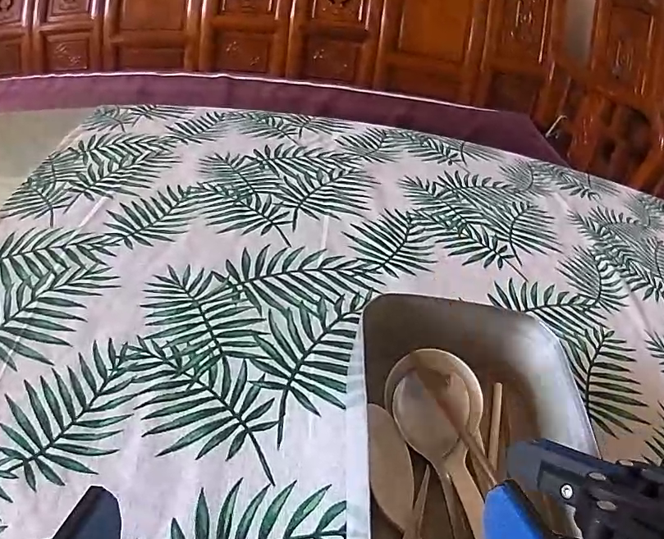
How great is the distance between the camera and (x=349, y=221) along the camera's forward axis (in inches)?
17.35

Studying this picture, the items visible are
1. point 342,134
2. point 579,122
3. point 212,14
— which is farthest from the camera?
point 212,14

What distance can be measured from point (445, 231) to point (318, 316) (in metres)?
0.178

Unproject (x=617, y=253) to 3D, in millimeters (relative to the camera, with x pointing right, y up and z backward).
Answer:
(320, 30, -504)

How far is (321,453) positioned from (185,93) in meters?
0.948

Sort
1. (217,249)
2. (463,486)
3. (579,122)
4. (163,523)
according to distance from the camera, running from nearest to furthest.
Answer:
1. (163,523)
2. (463,486)
3. (217,249)
4. (579,122)

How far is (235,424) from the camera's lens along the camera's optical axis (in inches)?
10.06

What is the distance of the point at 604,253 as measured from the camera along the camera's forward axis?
0.490 metres

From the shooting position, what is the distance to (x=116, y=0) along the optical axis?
3.599ft

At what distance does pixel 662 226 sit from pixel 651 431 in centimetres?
43.3

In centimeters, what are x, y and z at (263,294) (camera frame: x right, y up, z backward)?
(-4.7, -1.7, -34.5)

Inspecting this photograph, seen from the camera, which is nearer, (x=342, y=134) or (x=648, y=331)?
(x=648, y=331)

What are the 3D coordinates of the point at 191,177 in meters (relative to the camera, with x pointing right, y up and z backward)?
(-0.133, 0.091, -0.469)

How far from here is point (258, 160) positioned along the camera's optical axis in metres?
0.515

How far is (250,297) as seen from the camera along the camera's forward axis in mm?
340

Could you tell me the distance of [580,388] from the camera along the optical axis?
320 mm

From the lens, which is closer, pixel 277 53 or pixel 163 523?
pixel 163 523

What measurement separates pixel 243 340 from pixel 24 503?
0.532 ft

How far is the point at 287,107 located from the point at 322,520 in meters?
0.896

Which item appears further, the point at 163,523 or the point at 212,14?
the point at 212,14

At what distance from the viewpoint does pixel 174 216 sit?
41.2 centimetres

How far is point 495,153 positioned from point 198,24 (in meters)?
0.863

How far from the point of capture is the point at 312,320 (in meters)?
0.331
